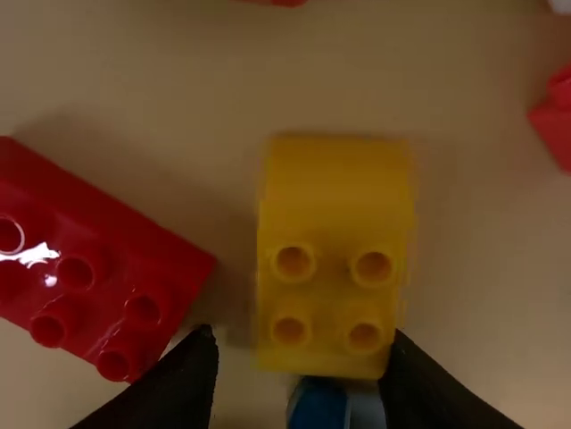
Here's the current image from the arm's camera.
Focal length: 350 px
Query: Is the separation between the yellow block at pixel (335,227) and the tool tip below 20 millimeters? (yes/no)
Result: No.
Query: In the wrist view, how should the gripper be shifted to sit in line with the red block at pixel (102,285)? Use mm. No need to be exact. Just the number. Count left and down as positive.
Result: (45, -23)
